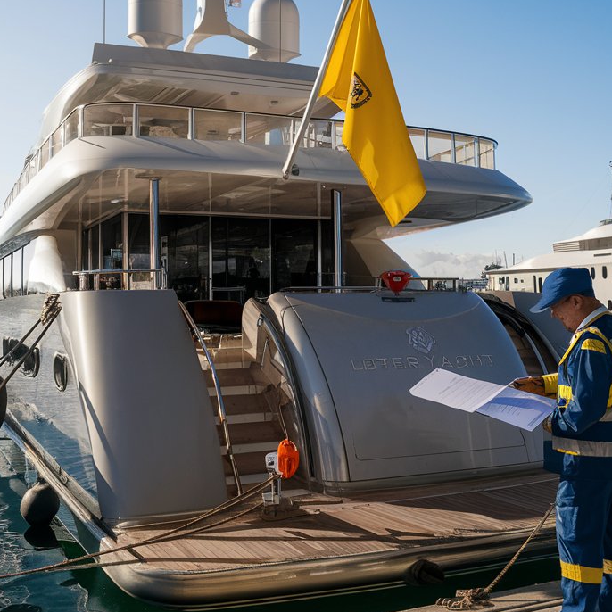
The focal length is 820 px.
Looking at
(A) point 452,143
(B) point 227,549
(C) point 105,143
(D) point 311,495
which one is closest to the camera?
(B) point 227,549

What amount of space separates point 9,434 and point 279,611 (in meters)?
12.4

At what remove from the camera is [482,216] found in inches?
529

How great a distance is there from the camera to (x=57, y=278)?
41.4 ft

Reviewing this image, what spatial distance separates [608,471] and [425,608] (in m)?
1.58

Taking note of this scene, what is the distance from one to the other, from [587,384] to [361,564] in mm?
2304

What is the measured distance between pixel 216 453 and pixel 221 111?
4602 millimetres

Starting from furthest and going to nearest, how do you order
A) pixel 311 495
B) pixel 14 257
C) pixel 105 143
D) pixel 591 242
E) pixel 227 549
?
pixel 591 242, pixel 14 257, pixel 105 143, pixel 311 495, pixel 227 549

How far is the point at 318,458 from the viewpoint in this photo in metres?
7.66

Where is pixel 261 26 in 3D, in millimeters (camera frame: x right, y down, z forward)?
(-863, -5466, 15963)

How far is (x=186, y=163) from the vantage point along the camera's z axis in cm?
934

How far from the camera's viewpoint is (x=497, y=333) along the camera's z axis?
8.88 meters

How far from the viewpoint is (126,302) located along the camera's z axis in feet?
24.9

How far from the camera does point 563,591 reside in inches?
166

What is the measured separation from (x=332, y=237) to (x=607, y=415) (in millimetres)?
10402

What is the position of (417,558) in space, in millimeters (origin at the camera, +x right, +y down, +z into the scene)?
(771, 1753, 5754)

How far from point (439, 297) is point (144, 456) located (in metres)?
3.80

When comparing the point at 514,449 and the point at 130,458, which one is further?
the point at 514,449

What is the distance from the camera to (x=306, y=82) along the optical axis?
12550mm

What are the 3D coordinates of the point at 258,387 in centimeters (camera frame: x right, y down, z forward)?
(-49, 85, 859)

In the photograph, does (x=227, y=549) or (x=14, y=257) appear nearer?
(x=227, y=549)

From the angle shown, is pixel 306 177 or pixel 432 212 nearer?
pixel 306 177

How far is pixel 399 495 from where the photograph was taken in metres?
7.38
